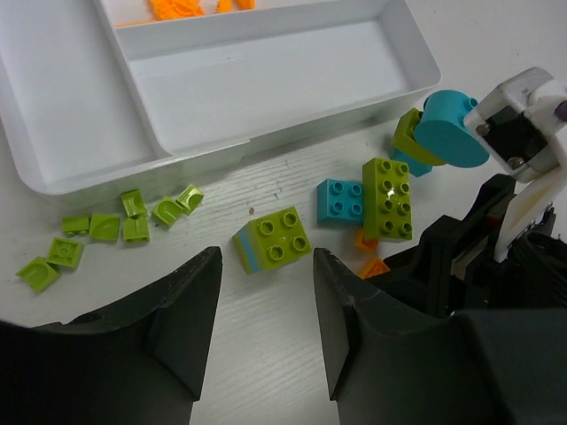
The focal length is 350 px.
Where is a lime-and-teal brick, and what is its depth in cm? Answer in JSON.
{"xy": [273, 237], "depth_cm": 21.1}
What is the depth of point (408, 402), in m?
0.05
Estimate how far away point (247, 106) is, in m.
0.28
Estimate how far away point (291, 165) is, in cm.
29.0
